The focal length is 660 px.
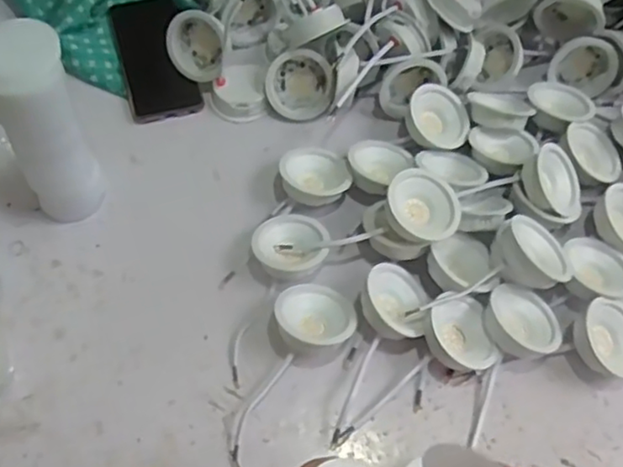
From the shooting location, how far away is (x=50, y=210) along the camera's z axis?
63.7 centimetres

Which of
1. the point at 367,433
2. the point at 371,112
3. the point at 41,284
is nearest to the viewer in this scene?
the point at 367,433

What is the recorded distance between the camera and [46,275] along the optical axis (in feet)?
2.03

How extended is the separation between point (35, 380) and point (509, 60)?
0.57 metres

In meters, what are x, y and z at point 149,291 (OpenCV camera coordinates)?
(-0.151, 0.055, 0.616)

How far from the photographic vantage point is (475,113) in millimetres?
688

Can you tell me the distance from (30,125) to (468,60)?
43.2 centimetres

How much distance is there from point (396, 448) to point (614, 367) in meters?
0.20

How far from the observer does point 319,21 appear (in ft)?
2.21

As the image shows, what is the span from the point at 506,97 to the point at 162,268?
0.41 metres

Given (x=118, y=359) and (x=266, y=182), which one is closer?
(x=118, y=359)

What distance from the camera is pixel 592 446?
0.56 m

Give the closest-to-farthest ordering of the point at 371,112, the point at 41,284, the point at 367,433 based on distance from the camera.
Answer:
the point at 367,433, the point at 41,284, the point at 371,112

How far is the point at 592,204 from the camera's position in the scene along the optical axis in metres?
0.66

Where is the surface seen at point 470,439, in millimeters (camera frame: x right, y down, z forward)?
(135, 176, 562)

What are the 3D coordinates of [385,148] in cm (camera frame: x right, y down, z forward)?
(7.5, -8.6, 66.4)

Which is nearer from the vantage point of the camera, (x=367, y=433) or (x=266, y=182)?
(x=367, y=433)

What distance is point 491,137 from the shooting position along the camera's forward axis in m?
0.69

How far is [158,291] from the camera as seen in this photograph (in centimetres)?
61.6

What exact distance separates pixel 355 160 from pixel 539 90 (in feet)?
0.74

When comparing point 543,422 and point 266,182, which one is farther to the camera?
point 266,182

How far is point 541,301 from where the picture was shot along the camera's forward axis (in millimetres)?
599

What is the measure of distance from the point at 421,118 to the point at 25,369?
17.88 inches
